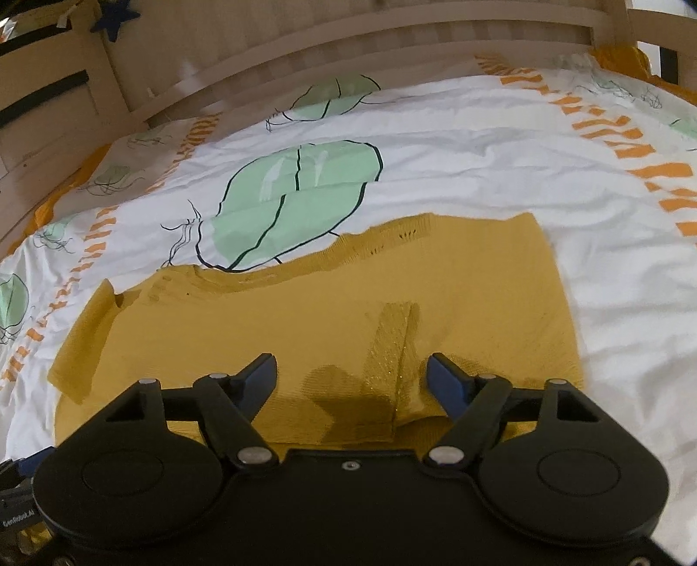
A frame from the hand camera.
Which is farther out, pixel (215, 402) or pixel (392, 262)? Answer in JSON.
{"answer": "pixel (392, 262)"}
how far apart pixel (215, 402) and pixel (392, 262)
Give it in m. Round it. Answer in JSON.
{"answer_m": 0.14}
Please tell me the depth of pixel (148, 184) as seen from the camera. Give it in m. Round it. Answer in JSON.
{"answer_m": 0.65}
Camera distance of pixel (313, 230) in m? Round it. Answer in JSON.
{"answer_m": 0.28}
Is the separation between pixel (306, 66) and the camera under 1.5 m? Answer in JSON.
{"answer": true}
